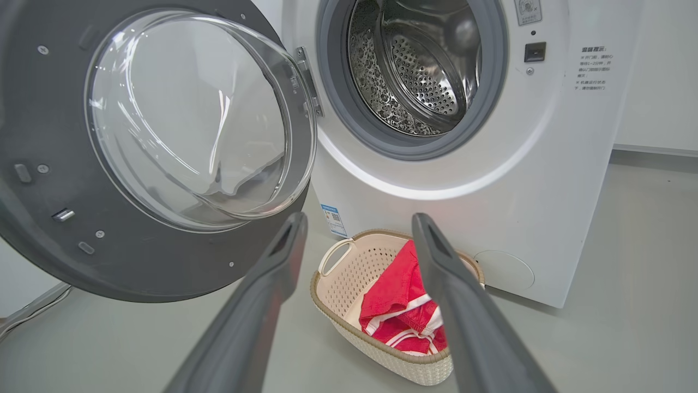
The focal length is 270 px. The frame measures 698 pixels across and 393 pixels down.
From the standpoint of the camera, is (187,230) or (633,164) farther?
(633,164)

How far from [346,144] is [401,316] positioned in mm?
365

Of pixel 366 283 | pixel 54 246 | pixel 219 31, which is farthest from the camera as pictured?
pixel 366 283

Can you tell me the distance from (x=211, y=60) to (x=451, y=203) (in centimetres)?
43.8

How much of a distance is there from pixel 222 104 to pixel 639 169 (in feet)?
3.744

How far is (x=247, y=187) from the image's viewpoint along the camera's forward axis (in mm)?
410

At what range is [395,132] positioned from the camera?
0.520m

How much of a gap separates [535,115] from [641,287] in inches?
18.30

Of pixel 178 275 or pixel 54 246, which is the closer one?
pixel 54 246

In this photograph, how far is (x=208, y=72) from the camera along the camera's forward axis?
351 mm

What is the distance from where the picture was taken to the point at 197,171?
0.355 meters

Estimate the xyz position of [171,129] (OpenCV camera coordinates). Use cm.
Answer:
(-21.9, -10.9, 33.0)

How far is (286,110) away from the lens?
1.481ft

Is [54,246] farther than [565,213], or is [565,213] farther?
[565,213]

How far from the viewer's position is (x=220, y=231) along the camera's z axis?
0.402 metres

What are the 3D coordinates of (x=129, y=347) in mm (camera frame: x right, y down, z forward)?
(-595, 359, 709)

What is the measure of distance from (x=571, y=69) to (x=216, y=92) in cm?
44.1

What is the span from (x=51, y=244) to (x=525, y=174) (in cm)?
58.2

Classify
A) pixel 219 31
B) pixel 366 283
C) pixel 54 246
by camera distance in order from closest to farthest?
pixel 54 246, pixel 219 31, pixel 366 283

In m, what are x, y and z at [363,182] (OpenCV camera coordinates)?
(0.035, -0.074, 0.571)

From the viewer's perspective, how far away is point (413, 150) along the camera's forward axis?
0.494 metres

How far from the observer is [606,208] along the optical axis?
691 millimetres

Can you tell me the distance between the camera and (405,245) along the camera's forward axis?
56.0cm
